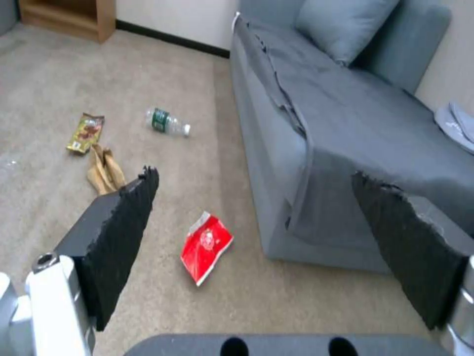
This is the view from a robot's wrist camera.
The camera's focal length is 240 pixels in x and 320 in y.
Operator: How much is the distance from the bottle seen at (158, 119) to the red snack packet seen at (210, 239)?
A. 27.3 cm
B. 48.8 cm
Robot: B.
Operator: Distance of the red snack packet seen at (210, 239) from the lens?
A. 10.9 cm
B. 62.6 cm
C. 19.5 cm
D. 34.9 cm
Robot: B.
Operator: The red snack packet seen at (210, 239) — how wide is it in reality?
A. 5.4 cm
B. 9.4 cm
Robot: B.
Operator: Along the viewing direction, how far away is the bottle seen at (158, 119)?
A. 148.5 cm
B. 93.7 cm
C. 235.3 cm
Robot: B.
